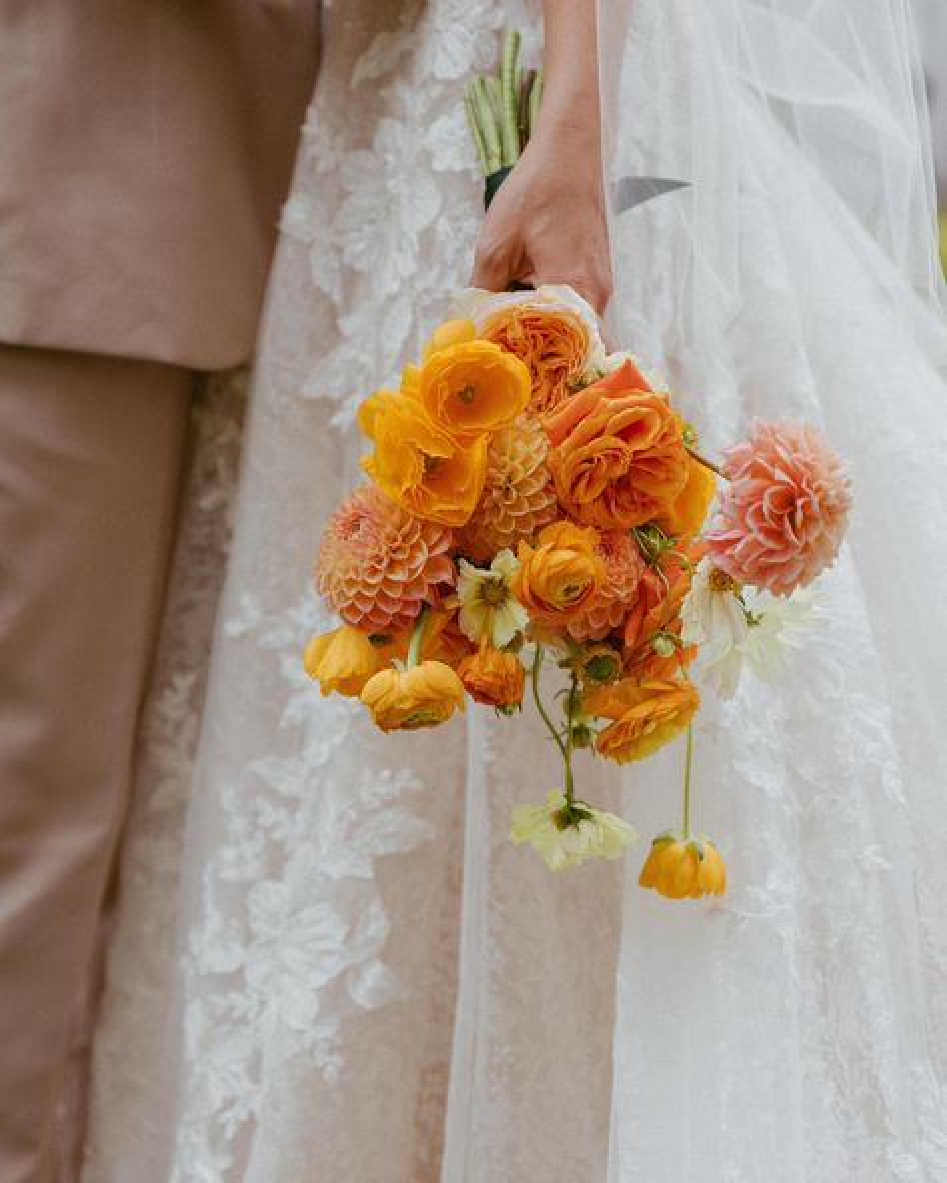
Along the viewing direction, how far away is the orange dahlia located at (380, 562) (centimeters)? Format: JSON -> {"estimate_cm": 126}
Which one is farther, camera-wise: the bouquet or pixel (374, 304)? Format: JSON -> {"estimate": "pixel (374, 304)"}
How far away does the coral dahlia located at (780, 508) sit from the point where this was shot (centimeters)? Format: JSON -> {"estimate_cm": 122}
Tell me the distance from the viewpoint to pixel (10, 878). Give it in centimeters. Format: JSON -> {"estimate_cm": 159}
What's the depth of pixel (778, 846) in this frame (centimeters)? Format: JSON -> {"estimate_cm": 140}
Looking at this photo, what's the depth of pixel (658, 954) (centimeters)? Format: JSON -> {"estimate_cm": 140}
